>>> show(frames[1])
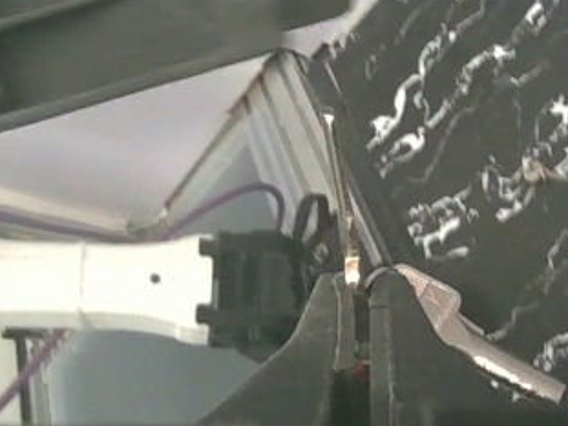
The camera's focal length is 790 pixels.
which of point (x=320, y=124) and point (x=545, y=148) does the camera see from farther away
point (x=320, y=124)
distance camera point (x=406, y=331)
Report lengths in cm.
10.7
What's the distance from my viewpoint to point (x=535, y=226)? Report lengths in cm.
52.5
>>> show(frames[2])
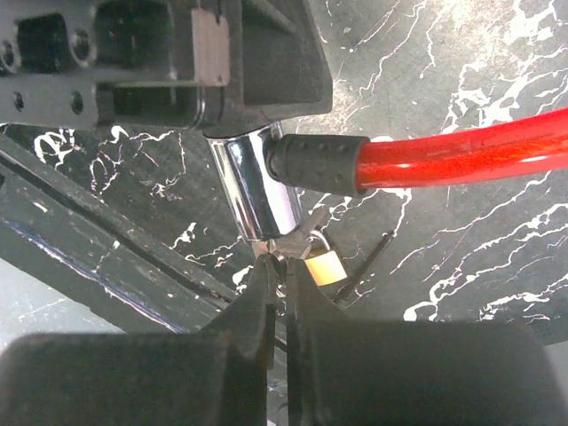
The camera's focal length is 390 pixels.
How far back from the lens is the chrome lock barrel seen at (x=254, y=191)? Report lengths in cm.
12.2
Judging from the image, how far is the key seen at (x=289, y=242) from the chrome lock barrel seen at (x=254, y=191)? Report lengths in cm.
2.4
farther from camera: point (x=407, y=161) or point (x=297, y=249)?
point (x=297, y=249)
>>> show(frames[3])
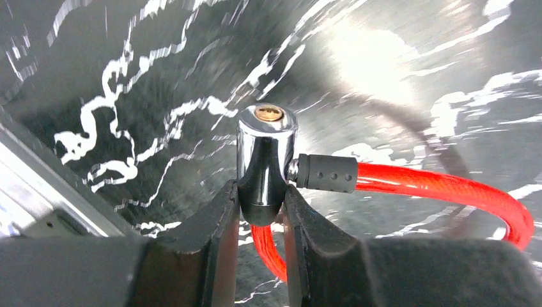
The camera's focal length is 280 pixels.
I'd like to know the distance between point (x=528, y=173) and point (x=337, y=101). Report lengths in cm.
15.7
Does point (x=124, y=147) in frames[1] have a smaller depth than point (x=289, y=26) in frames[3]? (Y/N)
N
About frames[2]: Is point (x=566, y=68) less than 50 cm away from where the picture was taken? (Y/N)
Y
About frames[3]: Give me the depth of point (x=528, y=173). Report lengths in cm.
20.6
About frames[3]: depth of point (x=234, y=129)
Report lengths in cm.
20.8
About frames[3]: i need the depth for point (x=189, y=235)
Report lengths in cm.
7.7
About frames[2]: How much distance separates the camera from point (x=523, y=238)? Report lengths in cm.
29.8
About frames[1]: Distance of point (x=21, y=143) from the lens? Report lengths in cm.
82.2
